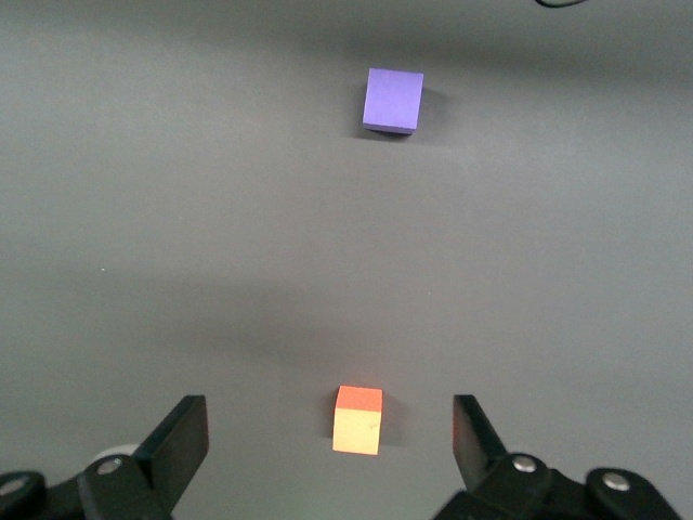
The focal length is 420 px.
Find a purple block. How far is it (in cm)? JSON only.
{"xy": [393, 91], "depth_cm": 46.7}
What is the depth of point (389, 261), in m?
0.564
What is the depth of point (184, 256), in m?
0.587
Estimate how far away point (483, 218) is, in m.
0.544
